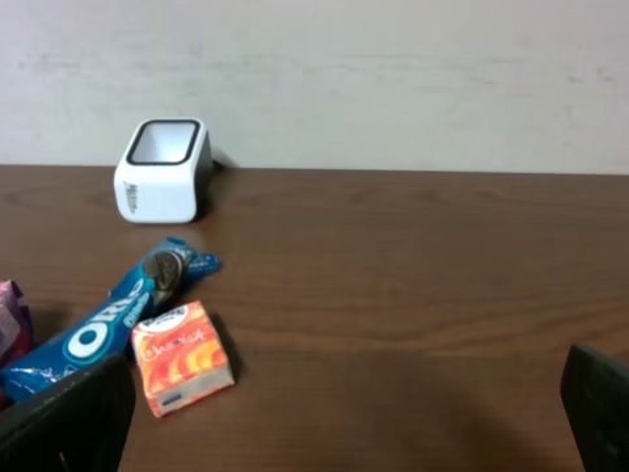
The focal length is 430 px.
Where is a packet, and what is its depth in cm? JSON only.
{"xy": [174, 266], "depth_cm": 35.7}
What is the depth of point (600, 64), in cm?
52.4
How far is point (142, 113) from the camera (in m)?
0.58
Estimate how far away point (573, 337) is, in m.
0.33
